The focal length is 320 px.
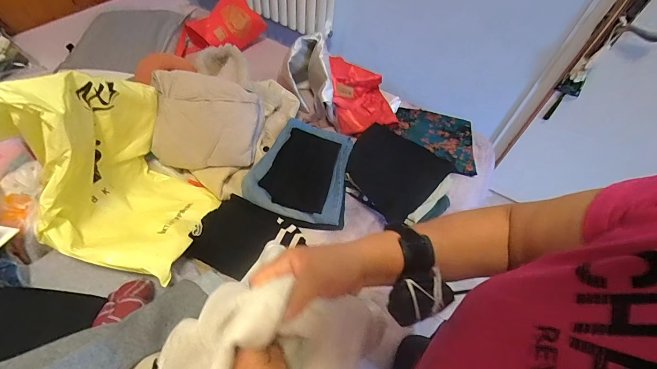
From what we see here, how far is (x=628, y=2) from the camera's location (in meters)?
0.936

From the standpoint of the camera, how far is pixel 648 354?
16.6cm

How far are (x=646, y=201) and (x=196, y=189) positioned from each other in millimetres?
974

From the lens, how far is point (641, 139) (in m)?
1.260

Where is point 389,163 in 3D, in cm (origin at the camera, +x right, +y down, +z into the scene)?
(19.4, -6.6, 103.4)

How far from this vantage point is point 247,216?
2.949 ft

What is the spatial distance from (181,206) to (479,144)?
1046mm

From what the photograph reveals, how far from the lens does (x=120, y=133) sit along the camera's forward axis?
33.16 inches

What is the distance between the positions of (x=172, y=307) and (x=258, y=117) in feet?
1.973

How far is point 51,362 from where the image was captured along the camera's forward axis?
50.3 cm

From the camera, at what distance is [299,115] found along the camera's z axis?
50.66 inches

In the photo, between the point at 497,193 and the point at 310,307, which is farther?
the point at 497,193

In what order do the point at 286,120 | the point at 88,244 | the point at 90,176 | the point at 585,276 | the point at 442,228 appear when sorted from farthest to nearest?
the point at 286,120 → the point at 90,176 → the point at 88,244 → the point at 442,228 → the point at 585,276

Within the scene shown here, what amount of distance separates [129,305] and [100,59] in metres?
1.235

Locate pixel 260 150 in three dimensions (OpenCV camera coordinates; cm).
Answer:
(-22.2, -11.1, 105.4)

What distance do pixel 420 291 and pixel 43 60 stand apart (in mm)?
1738

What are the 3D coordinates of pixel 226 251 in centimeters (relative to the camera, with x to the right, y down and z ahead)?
(-26.8, 17.5, 85.2)

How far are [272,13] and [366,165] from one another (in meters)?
1.146

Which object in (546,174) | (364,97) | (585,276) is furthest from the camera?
(546,174)

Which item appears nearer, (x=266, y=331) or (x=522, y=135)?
(x=266, y=331)

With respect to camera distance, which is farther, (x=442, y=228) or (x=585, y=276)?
(x=442, y=228)

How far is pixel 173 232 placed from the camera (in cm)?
77.5

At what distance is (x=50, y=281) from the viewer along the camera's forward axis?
2.227 feet
